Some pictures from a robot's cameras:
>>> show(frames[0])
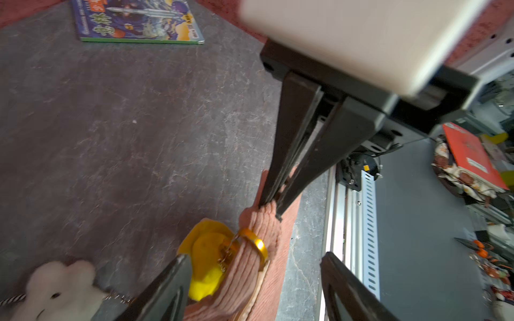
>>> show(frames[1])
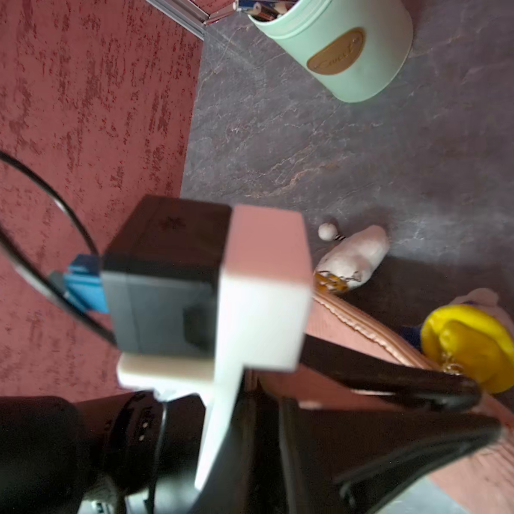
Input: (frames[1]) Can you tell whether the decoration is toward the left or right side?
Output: right
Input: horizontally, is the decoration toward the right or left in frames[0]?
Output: left
